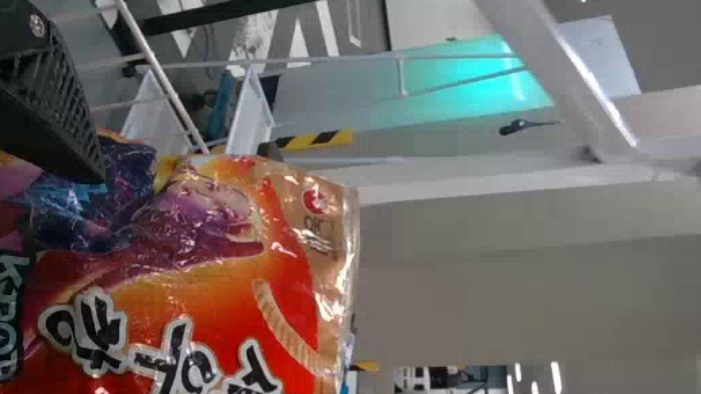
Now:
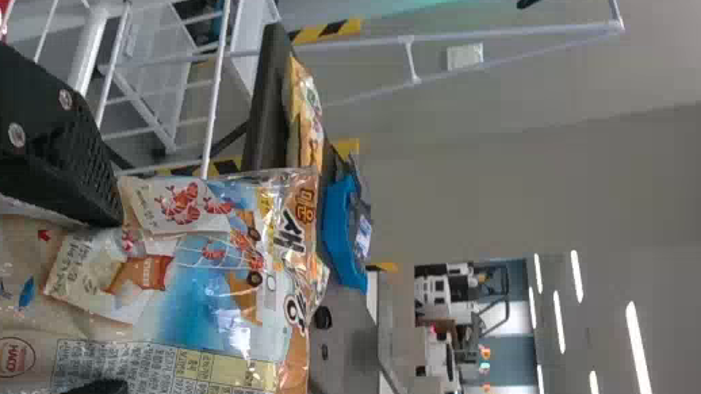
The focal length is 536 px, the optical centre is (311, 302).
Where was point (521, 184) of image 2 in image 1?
[504, 298]
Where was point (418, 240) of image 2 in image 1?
[401, 344]
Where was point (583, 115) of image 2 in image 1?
[564, 239]
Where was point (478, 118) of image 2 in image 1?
[463, 234]
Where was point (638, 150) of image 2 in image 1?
[616, 274]
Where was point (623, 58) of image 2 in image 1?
[600, 188]
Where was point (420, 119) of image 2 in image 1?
[406, 231]
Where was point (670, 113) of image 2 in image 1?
[646, 242]
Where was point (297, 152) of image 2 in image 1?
hidden
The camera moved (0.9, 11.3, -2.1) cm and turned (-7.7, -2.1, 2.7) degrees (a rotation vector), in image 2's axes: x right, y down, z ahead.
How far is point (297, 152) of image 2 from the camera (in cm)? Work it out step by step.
In image 1: hidden, so can't triangulate
Depth by eye ~ 117.1 cm
